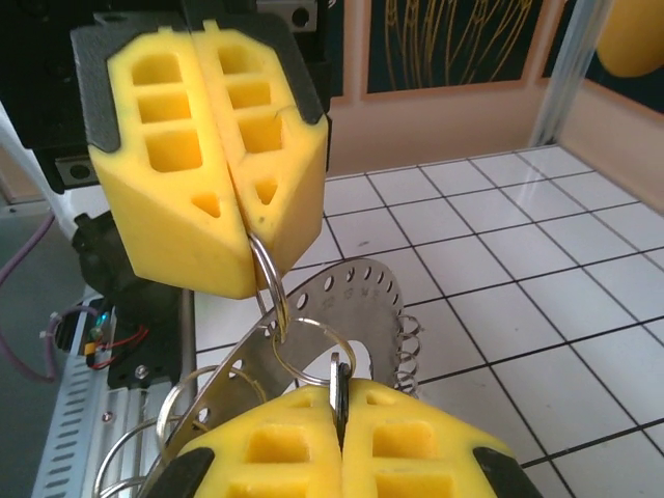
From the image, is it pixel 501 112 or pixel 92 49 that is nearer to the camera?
pixel 92 49

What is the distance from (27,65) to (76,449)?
0.377 meters

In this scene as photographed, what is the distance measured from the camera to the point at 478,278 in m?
0.528

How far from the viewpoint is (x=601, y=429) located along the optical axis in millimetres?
380

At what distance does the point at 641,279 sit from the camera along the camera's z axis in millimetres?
525

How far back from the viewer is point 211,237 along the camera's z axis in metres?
0.077

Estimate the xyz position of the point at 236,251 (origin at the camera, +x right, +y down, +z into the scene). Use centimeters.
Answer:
(-1.8, 0.0, 7.7)

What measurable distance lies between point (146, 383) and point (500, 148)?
787 millimetres

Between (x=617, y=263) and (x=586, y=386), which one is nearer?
(x=586, y=386)

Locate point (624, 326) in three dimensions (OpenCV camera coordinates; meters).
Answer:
(0.338, 0.084, 0.470)

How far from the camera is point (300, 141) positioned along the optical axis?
90mm

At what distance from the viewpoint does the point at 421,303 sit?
1.635ft

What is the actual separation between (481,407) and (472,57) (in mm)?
603

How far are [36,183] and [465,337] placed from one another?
0.459 m

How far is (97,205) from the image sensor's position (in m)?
0.379

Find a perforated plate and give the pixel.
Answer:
(359, 301)

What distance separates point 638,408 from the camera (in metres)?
0.395

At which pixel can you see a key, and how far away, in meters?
[337,386], 0.083 meters

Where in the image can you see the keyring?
(268, 278)

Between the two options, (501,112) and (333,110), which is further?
(501,112)
